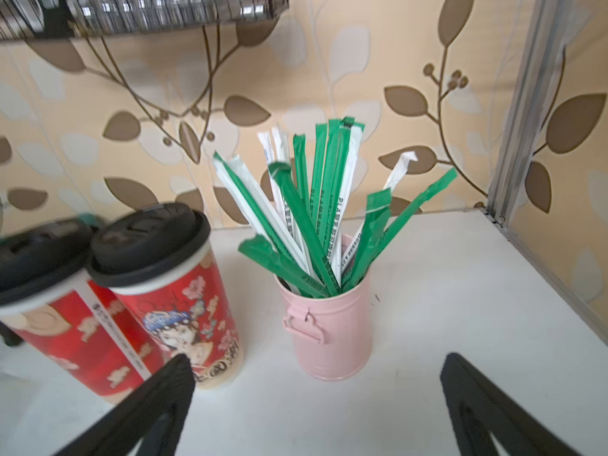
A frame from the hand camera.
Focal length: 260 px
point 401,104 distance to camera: 0.449 m
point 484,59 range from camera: 0.392 m
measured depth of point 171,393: 0.088 m
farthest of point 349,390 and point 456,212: point 456,212
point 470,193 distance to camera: 0.502 m
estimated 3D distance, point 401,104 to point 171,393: 0.496 m
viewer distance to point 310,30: 0.406 m
